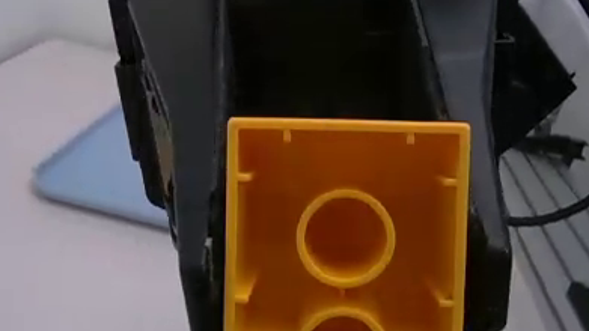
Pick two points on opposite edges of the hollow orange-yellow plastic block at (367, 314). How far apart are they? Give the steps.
Physical size: about 3.0 cm
Endpoints: (224, 311), (461, 316)
Size in pixels = sqrt((461 - 224)^2 + (316 - 311)^2) = 237 px
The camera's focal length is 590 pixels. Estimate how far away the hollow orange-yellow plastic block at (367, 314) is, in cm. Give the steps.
Depth = focal length * physical size / size in pixels = 590 * 3.0 / 237 = 7.5 cm
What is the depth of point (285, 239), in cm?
8.0
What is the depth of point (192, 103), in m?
0.105
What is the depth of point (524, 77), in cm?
24.7
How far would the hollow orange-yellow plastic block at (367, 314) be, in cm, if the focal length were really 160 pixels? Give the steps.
Depth = focal length * physical size / size in pixels = 160 * 3.0 / 237 = 2.0 cm
